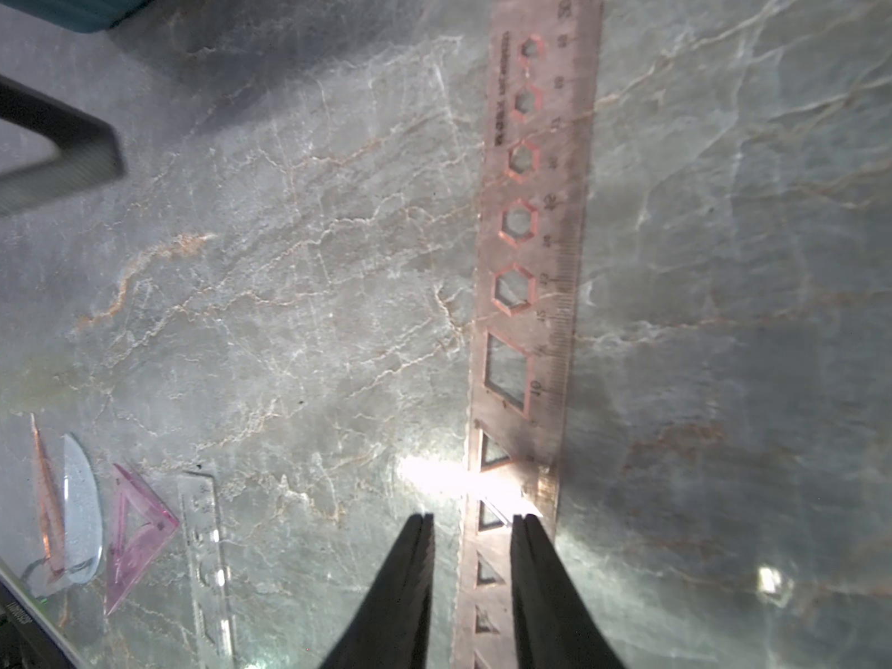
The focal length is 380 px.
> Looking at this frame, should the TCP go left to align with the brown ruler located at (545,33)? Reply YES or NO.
NO
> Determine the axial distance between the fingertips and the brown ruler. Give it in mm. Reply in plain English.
Still 72 millimeters.
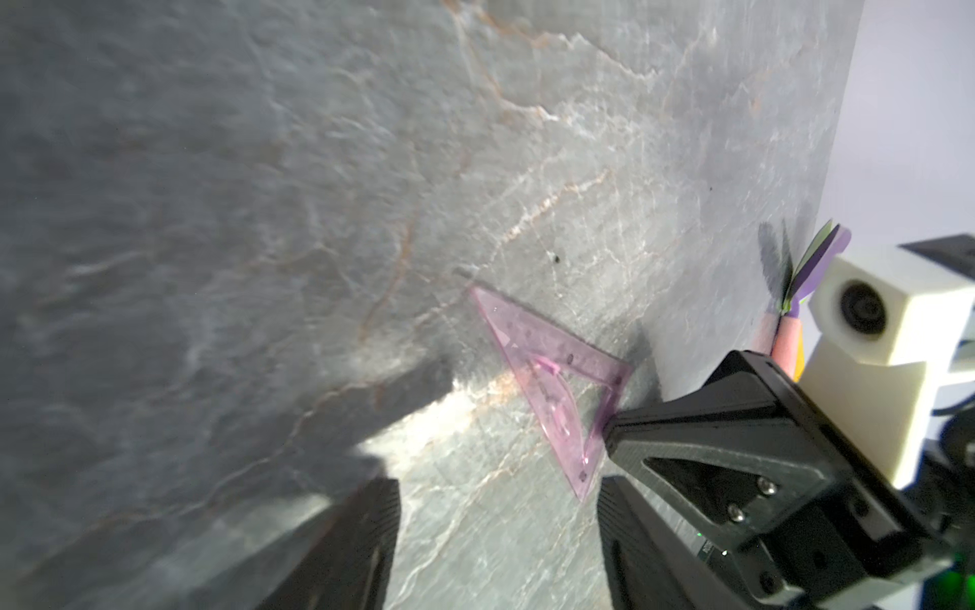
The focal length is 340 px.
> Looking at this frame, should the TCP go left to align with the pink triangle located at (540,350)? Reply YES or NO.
NO
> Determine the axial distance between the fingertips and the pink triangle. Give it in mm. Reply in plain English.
Still 45 millimeters.
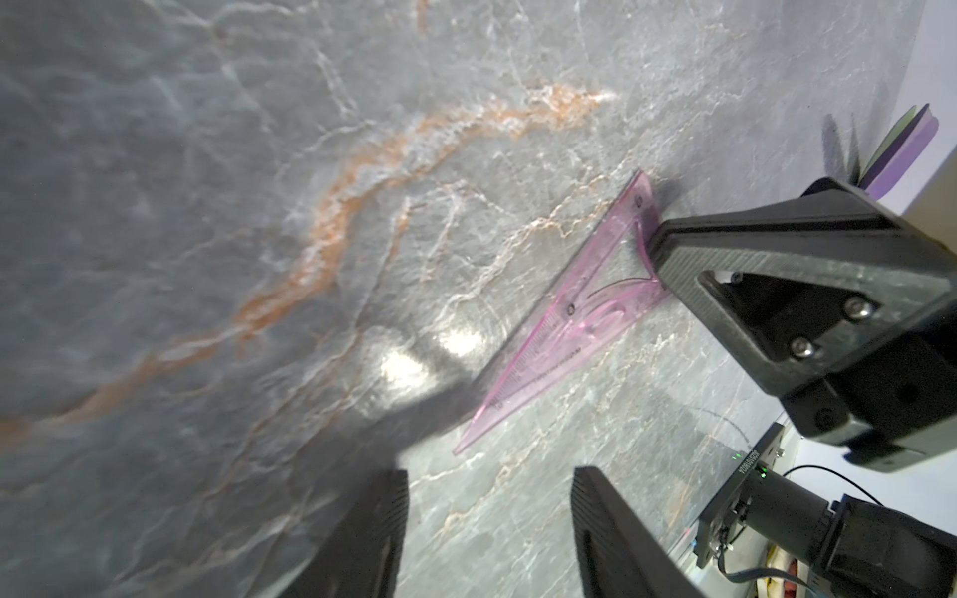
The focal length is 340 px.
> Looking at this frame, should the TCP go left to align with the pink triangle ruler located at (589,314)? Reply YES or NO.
NO
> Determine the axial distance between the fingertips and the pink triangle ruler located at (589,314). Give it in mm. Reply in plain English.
Still 52 millimeters.
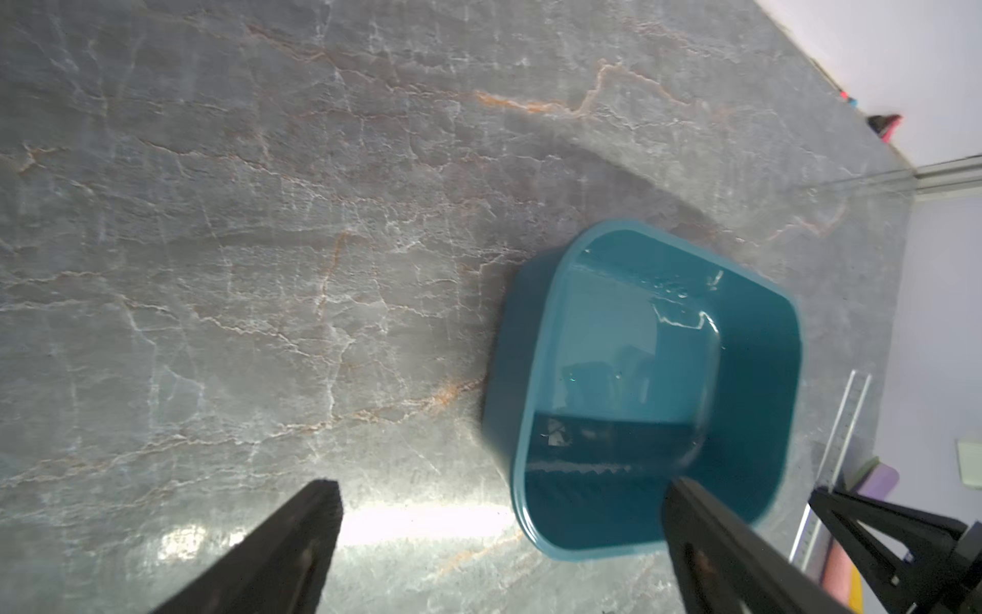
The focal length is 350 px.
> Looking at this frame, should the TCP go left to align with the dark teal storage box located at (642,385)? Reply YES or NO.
NO
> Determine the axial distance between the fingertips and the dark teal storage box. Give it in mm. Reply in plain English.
Still 159 millimeters.
